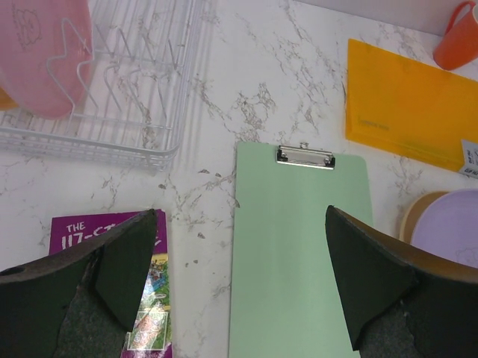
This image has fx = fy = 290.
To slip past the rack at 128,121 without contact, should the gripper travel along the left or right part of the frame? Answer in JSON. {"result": "right"}
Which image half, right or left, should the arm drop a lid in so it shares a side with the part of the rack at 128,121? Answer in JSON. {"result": "left"}
